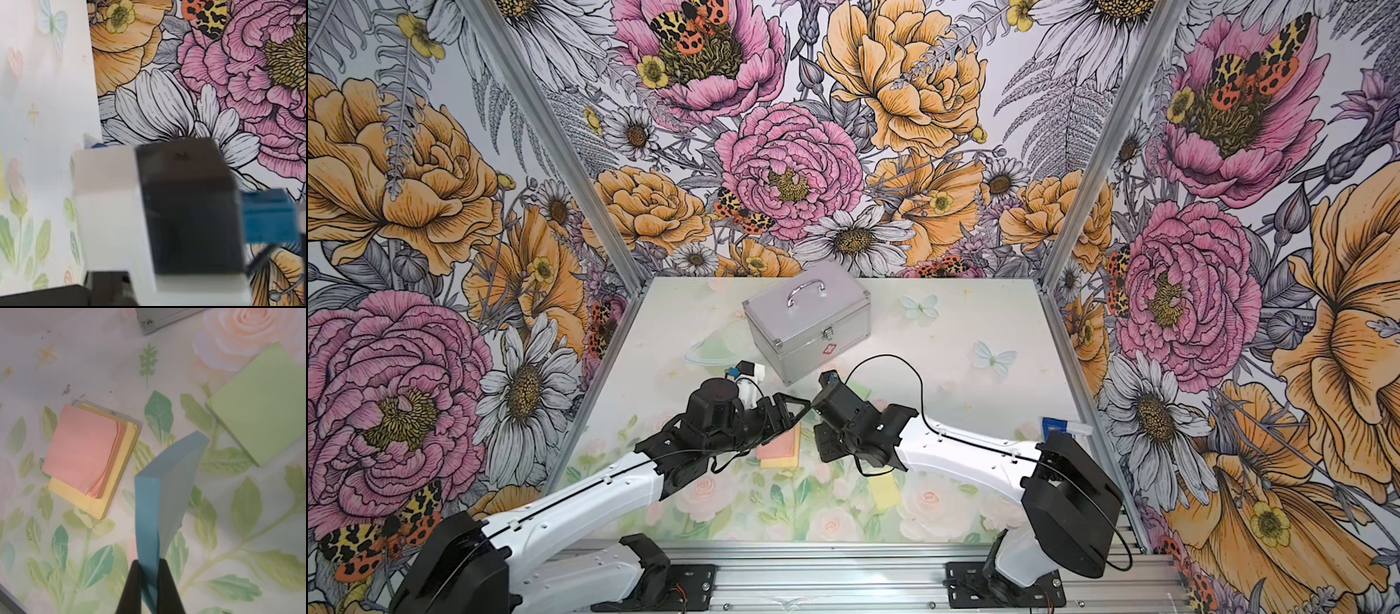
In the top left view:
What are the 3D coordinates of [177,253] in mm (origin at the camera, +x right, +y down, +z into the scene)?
(5, 26, 130)

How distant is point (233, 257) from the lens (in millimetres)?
131

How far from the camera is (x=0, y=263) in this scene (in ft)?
1.247

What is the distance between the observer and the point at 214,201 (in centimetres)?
12.4

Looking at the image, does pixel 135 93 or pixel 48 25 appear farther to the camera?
pixel 135 93

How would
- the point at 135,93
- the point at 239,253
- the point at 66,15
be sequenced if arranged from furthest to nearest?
the point at 135,93, the point at 66,15, the point at 239,253

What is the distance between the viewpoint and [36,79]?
49.6 cm

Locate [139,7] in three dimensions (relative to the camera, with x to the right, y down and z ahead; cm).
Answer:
(-2.4, -26.2, 79.0)

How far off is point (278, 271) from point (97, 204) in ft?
2.240

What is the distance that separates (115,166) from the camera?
0.421 feet

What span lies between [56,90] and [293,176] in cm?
39.4

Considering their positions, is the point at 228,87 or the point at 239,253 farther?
the point at 228,87

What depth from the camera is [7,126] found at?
0.415 meters

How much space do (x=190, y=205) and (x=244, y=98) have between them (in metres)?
0.655

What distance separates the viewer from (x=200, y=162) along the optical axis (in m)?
0.131

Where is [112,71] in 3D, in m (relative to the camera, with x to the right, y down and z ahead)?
(-0.078, -0.150, 0.805)

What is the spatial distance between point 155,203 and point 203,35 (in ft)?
2.234

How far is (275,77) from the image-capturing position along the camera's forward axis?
74.7 cm

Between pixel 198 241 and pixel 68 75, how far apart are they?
0.511m

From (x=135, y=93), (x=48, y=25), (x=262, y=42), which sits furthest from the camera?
(x=135, y=93)

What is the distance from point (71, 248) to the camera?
55.0 centimetres

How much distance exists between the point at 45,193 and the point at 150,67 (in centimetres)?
38.1
